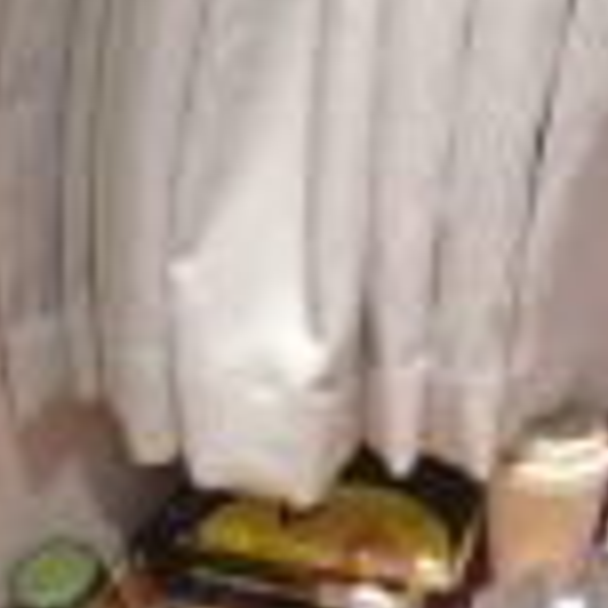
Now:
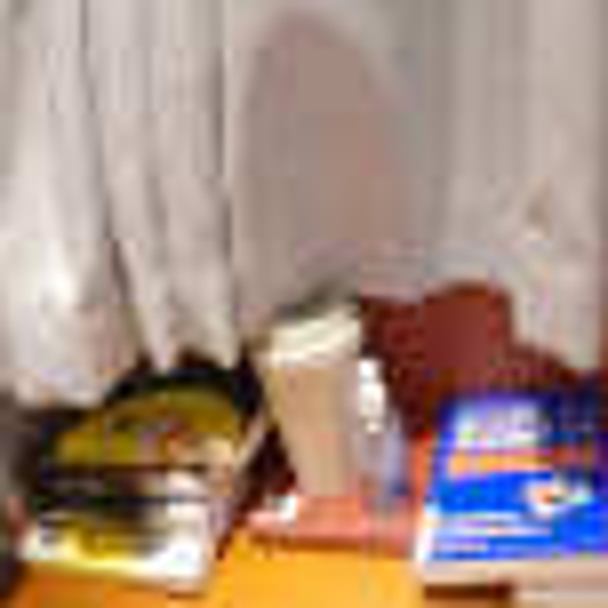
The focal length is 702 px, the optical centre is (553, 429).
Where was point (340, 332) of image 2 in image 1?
[600, 454]
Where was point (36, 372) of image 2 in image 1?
[230, 447]
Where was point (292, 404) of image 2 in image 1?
[525, 526]
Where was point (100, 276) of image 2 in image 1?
[347, 346]
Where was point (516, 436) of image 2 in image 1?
out of view
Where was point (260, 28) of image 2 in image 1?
out of view
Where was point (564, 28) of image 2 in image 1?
out of view
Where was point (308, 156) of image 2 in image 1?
out of view
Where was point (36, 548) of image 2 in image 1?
out of view
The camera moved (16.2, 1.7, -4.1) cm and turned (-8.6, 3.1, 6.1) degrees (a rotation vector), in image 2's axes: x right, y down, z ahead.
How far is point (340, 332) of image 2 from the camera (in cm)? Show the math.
Same point in image 1: (600, 454)
Lens distortion: too large to triangulate
Depth by eye: about 50.1 cm
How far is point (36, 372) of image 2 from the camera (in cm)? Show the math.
Same point in image 1: (230, 447)
Lens distortion: too large to triangulate
Depth by eye: about 38.4 cm
